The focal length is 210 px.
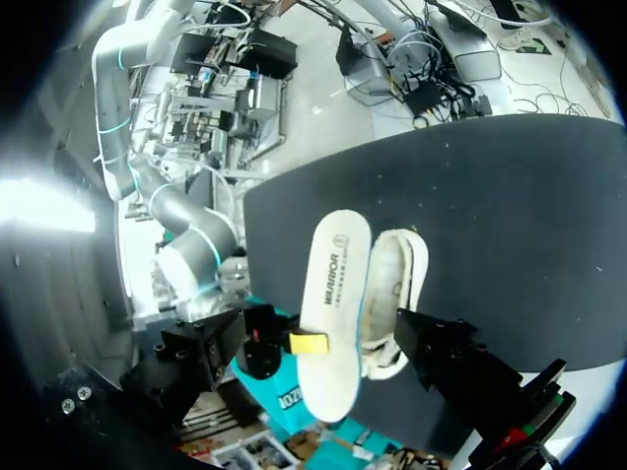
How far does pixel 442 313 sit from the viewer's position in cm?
25.6

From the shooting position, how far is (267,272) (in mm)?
636

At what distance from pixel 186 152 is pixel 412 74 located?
4057 millimetres

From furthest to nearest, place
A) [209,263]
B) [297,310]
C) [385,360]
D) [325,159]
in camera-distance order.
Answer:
1. [297,310]
2. [325,159]
3. [209,263]
4. [385,360]

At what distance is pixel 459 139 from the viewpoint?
0.709ft

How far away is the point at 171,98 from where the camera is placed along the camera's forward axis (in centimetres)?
115.7

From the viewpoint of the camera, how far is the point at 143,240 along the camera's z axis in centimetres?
365.5

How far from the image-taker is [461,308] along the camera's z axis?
232 millimetres

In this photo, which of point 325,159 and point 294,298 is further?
point 294,298

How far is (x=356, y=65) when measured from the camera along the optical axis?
30.00 inches

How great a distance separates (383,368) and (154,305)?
5.595 m

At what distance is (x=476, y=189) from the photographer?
8.27 inches

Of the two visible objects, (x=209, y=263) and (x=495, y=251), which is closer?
(x=495, y=251)

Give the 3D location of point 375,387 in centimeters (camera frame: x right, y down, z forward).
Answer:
(13.2, 33.2, 34.9)

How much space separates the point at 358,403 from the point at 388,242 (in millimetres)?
422

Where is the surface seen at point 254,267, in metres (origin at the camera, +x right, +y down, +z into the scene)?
(-0.207, 0.114, 0.708)

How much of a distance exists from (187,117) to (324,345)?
3.470 m

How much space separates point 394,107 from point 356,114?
12.79 inches

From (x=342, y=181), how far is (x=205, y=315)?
13.64 inches

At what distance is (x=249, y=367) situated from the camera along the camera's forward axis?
0.774 ft

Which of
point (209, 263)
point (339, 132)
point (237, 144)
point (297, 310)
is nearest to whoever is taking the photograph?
point (209, 263)

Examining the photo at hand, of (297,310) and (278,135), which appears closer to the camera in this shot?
(297,310)

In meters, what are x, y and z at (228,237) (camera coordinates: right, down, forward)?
(-0.168, 0.005, 0.388)
